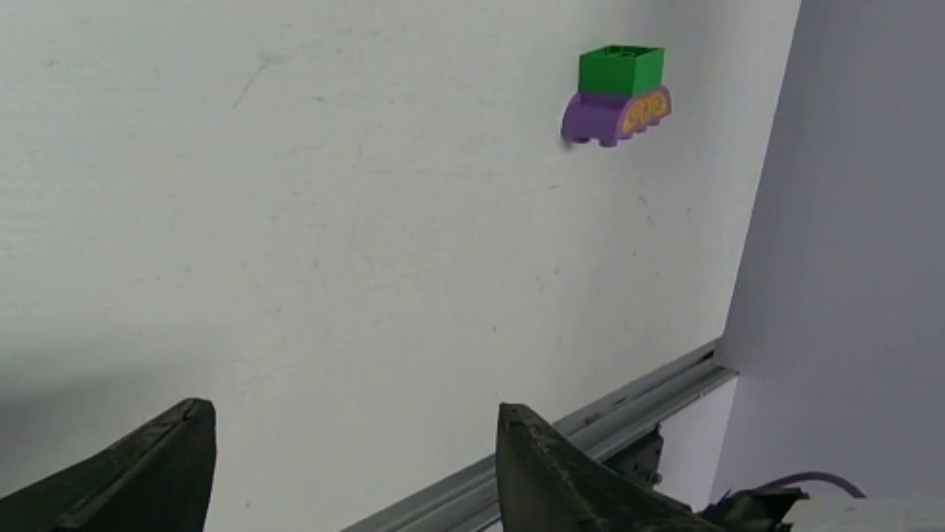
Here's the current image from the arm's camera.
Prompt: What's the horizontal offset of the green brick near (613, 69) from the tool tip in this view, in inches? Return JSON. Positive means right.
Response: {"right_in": 4.8}

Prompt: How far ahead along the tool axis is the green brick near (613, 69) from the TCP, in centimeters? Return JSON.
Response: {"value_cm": 26.6}

